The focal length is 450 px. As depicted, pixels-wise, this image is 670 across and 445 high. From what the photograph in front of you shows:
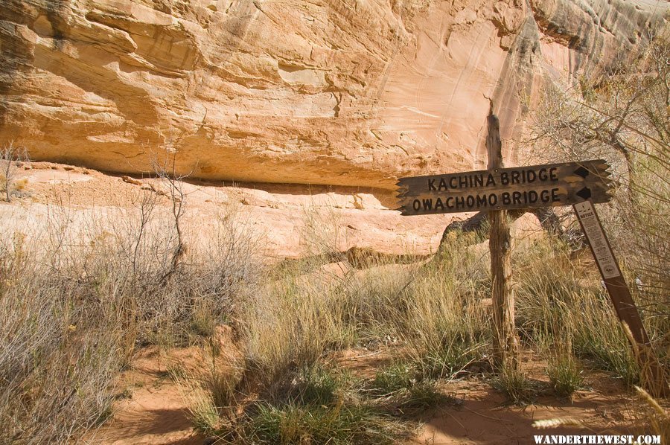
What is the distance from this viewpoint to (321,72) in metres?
8.49

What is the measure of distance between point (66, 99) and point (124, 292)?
4.54 meters

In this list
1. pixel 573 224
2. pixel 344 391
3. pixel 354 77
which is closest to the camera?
pixel 344 391

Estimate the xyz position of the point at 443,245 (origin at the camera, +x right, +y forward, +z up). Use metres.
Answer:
(1.56, 6.48, -0.34)

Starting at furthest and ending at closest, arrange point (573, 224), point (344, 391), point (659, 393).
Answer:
point (573, 224) → point (344, 391) → point (659, 393)

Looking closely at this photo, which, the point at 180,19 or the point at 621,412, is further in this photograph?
the point at 180,19

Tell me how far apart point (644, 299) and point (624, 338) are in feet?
0.92

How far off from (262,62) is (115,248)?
15.0 ft

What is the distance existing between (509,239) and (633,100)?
301 cm

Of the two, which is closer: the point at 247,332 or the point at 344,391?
the point at 344,391

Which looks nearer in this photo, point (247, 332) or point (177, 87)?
point (247, 332)

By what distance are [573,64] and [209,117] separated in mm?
11943

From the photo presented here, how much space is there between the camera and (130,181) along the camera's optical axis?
8234 millimetres

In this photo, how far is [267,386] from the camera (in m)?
3.04

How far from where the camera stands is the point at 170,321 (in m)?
4.30

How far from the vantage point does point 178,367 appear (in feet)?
12.3

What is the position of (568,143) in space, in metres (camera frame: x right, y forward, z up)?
(3.30, 6.38, 1.11)

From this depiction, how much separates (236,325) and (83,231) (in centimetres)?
276

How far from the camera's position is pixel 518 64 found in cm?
1154

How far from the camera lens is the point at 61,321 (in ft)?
11.0

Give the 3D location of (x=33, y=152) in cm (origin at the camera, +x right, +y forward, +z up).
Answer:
(-502, 752, 116)

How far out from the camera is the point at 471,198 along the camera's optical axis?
2963 millimetres

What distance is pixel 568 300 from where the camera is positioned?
3748 millimetres
